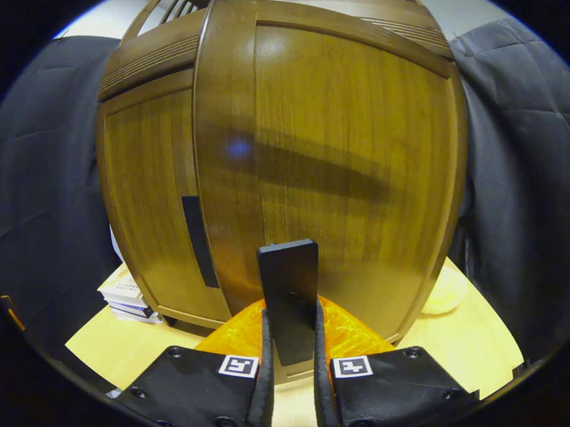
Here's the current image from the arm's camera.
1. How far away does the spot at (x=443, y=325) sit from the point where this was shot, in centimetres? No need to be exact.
20 cm
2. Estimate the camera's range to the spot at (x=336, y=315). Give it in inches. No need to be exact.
4 in
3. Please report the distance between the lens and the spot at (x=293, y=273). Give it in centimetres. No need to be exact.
10 cm
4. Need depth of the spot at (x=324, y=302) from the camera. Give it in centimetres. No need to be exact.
12 cm
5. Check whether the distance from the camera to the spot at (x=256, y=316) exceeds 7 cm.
yes
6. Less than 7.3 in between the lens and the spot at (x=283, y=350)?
yes
